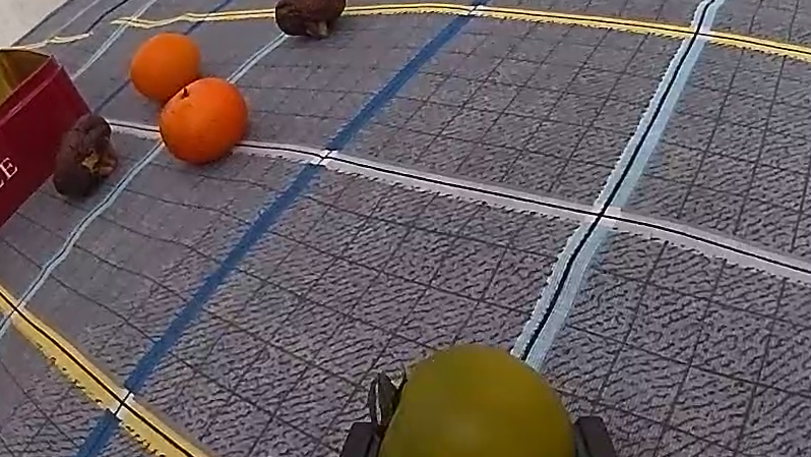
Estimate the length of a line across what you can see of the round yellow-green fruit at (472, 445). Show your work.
Real size ≈ 3.3 cm
Edges: (381, 445), (573, 445)
Size in the image = 573 - 381 = 192 px
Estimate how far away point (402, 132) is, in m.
0.216
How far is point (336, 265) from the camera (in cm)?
18.1
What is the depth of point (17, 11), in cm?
132.8
